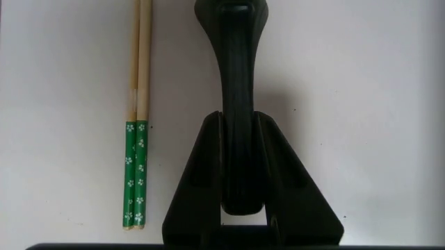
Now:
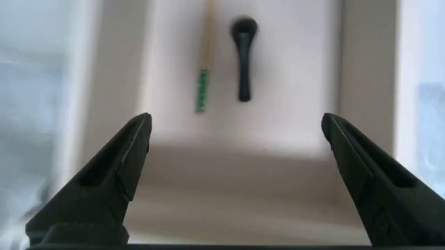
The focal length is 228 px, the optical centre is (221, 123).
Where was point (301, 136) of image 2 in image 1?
out of view
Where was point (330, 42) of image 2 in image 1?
[429, 32]
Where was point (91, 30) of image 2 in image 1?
out of view
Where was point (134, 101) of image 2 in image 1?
out of view
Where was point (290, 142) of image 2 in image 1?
out of view
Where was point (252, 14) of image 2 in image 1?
out of view
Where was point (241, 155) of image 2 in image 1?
out of view
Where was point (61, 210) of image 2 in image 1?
on the gripper
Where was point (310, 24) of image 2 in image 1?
out of view
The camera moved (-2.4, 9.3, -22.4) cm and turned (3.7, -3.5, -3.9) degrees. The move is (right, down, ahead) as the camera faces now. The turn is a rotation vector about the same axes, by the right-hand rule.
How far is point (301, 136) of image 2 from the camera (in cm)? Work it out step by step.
Match in image 1: out of view, so can't triangulate
Depth: about 36.7 cm
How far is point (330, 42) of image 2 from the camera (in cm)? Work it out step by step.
Match in image 1: (429, 32)
Lens distortion: small
With the camera's turn undone = (429, 32) rotated by (-3.7, 3.5, 3.9) degrees = (457, 59)
Parallax in x = 457 - 330 = 127 px
Pixels from centre = 457 - 221 = 236 px
Depth = (focal length * move right - pixels from centre * move ahead) / parallax = (228 * (-2.4) - 236 * (-22.4)) / 127 = (-547.2 - (-5286.4)) / 127 = 4739.2 / 127 = 37.3 cm
